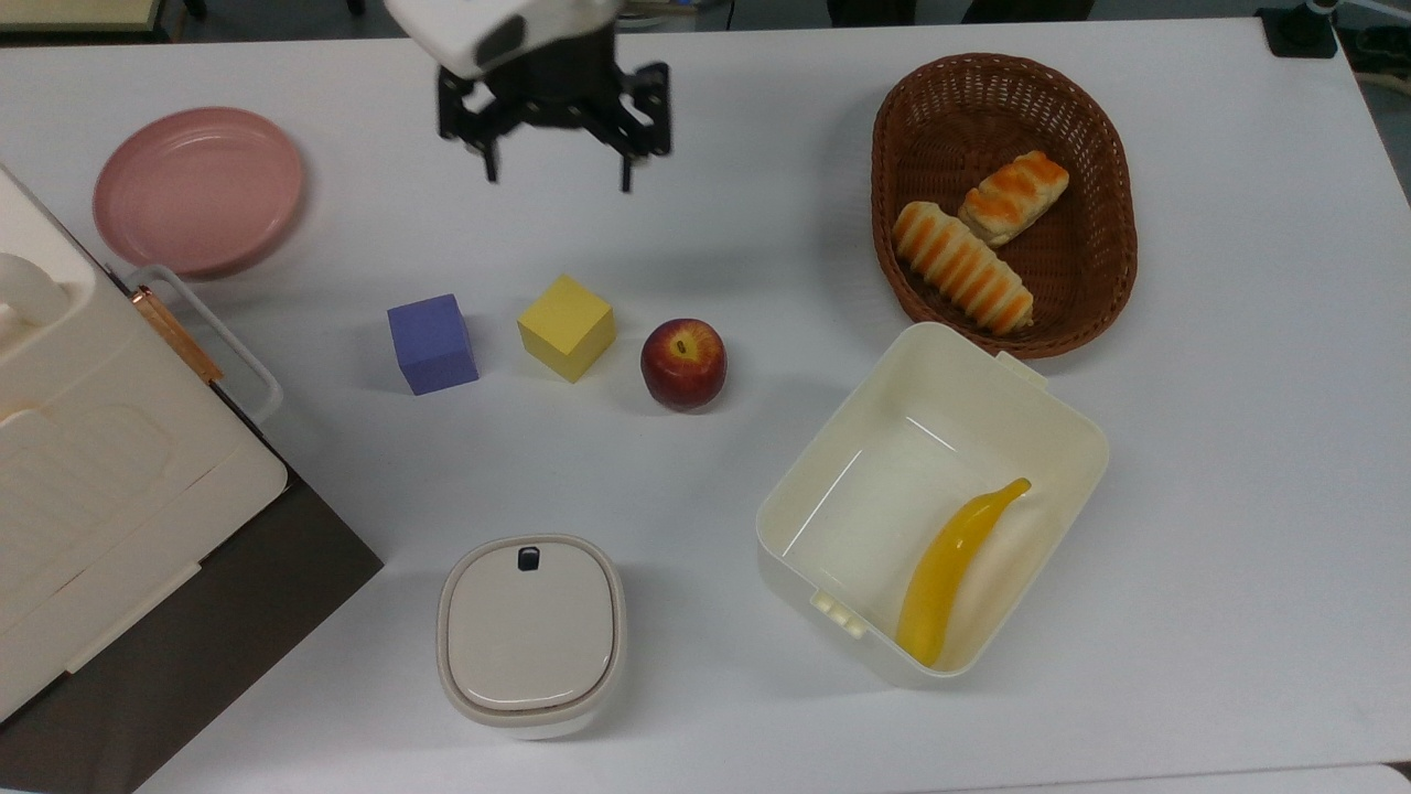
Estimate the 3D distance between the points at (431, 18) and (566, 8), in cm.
6.9
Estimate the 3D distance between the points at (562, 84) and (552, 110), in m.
0.056
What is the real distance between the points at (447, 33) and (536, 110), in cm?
12.6
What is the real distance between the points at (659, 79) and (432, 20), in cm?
16.2
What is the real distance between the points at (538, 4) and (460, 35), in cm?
4.4
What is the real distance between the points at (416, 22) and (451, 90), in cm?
11.6
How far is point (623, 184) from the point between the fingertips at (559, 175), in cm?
4.8
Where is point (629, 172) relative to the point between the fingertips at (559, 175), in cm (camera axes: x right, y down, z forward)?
5.1, 0.1, -1.5
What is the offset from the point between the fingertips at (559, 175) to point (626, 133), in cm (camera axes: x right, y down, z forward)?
5.0, -2.0, -3.7
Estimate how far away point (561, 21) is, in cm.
51.8
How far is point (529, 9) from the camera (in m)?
0.498
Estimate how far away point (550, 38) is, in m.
0.538
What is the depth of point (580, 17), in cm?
52.1
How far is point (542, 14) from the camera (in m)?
0.505
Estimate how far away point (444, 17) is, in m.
0.487
